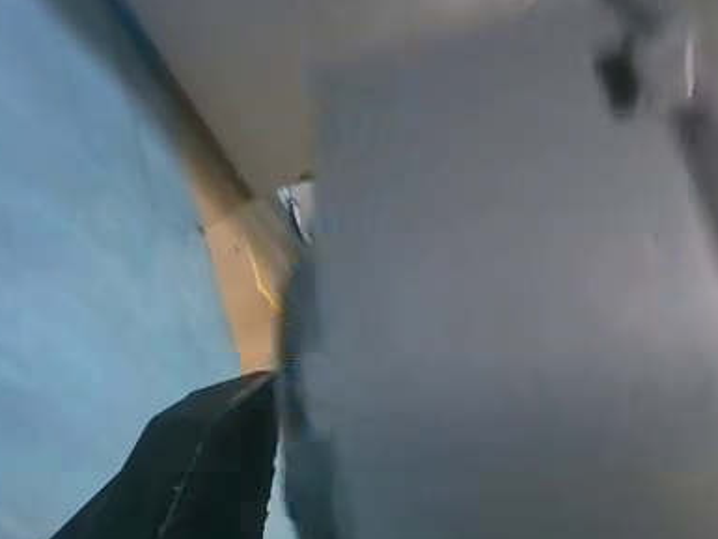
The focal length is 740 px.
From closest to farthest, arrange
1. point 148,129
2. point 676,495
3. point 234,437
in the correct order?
1. point 676,495
2. point 234,437
3. point 148,129

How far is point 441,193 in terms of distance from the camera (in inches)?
2.79

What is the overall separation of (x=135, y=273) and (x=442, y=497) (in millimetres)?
357

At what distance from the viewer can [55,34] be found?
1.476ft

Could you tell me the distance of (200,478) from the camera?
0.244 feet

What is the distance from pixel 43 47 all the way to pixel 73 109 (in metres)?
0.04

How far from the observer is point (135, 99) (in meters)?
0.55

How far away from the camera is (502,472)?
62mm

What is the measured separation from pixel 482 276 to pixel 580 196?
0.01 m

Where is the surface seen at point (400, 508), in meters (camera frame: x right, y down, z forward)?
(0.004, 0.021, 0.063)

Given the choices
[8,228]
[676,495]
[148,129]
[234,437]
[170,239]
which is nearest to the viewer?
[676,495]

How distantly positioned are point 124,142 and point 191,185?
0.12 meters

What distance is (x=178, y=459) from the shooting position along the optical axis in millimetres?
76

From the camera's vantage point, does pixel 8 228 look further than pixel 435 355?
Yes

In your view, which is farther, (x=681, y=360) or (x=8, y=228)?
(x=8, y=228)

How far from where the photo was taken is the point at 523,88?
73 mm

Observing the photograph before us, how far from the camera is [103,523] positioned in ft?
0.23

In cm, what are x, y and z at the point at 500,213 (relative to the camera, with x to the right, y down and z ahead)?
(1.3, -0.5, 6.9)

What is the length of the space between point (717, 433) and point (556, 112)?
3.4cm

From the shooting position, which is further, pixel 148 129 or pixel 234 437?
pixel 148 129

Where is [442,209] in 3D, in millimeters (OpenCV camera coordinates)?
(8, -6, 70)

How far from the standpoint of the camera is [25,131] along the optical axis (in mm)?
346

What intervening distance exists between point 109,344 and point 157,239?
0.14 m
